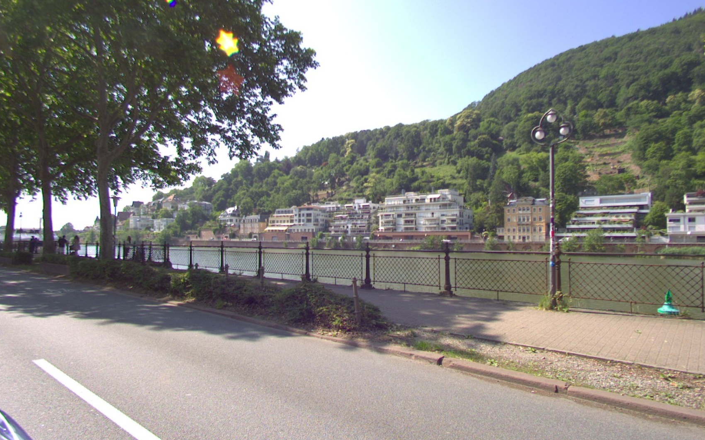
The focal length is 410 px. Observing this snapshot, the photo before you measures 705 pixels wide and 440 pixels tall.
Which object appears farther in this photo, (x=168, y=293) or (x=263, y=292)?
(x=168, y=293)

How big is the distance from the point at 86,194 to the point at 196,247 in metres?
26.1

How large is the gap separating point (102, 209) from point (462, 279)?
57.1 feet

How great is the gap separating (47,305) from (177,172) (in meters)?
21.3

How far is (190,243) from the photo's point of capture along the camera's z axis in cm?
1822

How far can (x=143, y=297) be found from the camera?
35.9 feet

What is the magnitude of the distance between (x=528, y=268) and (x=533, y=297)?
0.99m

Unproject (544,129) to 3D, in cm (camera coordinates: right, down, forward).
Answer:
(386, -178, 850)

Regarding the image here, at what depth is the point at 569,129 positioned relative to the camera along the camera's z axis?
8277mm

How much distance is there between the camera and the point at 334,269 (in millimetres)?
12634

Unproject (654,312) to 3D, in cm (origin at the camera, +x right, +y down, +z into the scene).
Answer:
(559, 168, 783)

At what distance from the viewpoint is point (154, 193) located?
32.4 meters

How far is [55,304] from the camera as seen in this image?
9.43m

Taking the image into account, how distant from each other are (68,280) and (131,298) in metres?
6.49

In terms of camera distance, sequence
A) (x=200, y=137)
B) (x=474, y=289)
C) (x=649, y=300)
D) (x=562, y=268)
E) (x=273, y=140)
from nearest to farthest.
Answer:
(x=649, y=300), (x=562, y=268), (x=474, y=289), (x=273, y=140), (x=200, y=137)

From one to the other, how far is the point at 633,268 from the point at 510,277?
230 centimetres

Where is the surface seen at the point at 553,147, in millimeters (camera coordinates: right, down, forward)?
(3949, -1395, 8294)

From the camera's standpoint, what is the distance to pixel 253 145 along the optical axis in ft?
76.6

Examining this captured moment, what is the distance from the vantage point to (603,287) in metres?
8.20

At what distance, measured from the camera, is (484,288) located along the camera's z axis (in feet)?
31.7

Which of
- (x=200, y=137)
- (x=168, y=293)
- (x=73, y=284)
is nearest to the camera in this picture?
(x=168, y=293)

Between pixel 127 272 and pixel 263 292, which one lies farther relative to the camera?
pixel 127 272
